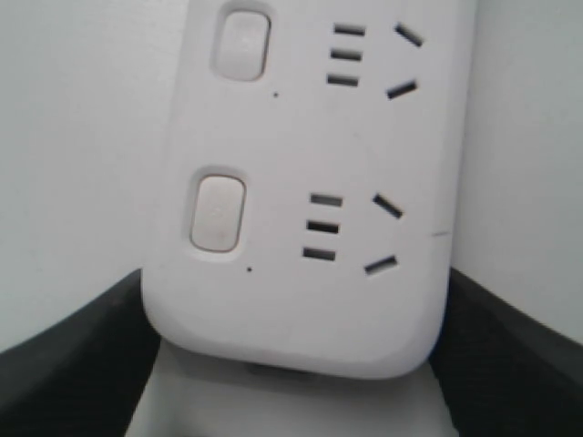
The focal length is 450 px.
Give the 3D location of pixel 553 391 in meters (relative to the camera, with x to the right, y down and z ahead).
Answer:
(0.042, 0.031, 0.072)

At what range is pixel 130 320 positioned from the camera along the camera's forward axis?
3.90 inches

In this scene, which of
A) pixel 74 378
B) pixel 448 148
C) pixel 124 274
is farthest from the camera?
pixel 124 274

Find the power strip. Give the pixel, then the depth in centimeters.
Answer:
(311,301), 9.6 centimeters

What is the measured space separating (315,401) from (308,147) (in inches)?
2.79

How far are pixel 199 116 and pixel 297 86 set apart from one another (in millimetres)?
24

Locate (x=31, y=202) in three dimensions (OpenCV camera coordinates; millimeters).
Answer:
(-76, 1, 134)

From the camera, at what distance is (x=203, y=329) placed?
97 mm

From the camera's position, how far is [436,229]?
9.8 cm

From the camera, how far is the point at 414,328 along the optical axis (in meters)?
0.10

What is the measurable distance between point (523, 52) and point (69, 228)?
0.475ft

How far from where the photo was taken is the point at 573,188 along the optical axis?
0.13 meters

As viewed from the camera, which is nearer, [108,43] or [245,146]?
[245,146]

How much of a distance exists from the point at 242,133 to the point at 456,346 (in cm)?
6.9

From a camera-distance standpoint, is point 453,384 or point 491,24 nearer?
point 453,384

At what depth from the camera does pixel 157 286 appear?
0.10 meters

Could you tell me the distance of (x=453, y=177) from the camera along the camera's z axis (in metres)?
0.10

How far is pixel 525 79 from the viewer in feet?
0.44
